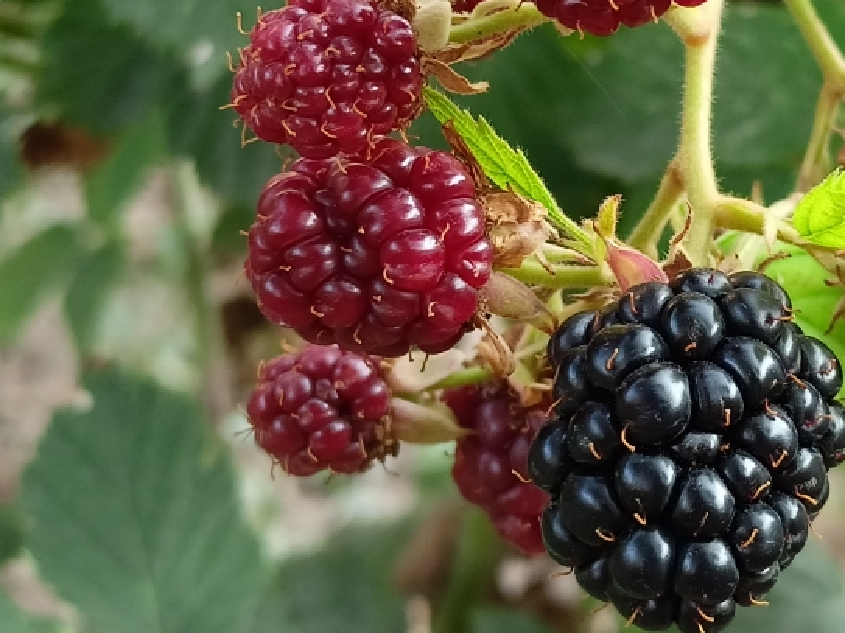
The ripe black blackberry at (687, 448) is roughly 0.02 m across.
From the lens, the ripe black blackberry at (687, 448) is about 0.11 m away.
